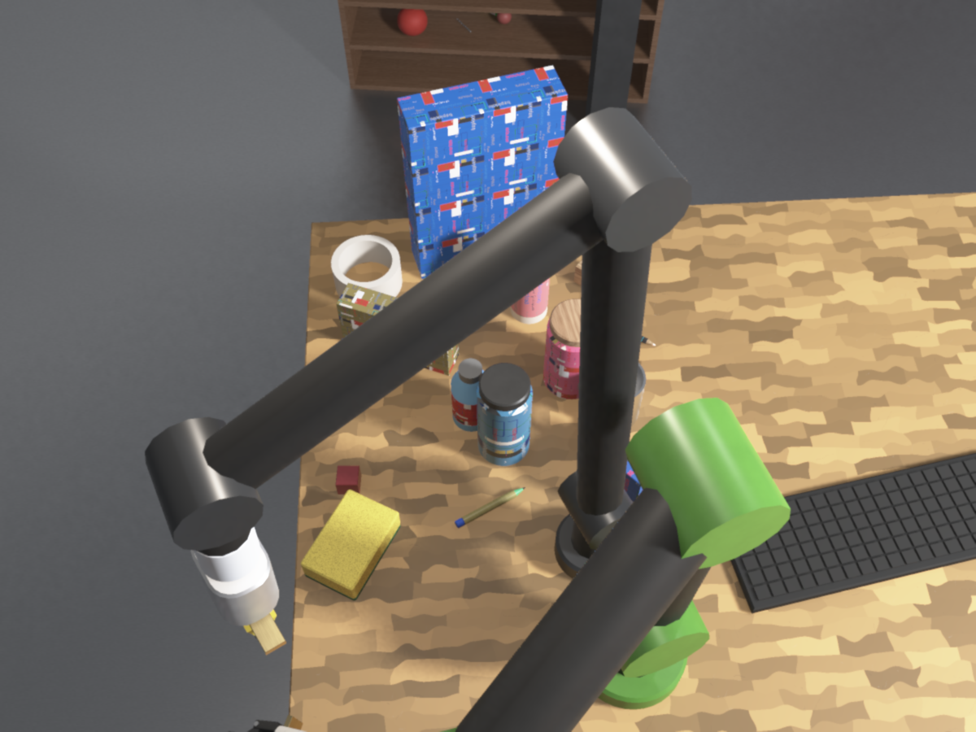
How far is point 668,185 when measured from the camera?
26.57 inches

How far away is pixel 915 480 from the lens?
1307 millimetres

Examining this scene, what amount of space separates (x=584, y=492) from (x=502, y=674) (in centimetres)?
29.5

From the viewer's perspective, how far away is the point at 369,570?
1.240 meters

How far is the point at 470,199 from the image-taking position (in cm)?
140.0

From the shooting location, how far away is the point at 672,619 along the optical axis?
101.0cm

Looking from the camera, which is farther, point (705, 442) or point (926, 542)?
point (926, 542)

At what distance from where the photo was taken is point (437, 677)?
1.187 meters

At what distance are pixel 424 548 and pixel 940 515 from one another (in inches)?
25.09

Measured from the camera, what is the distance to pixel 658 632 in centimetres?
101.6

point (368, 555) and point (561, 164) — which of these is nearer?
point (561, 164)

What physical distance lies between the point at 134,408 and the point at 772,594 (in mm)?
1572

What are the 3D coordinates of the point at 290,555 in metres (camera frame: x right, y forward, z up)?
(-0.403, 2.118, -0.386)

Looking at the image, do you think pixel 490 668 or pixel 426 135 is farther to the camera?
pixel 426 135

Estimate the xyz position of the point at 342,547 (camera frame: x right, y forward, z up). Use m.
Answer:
(-0.174, 1.236, -0.217)

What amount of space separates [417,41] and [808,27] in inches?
45.76

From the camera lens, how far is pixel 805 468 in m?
1.335
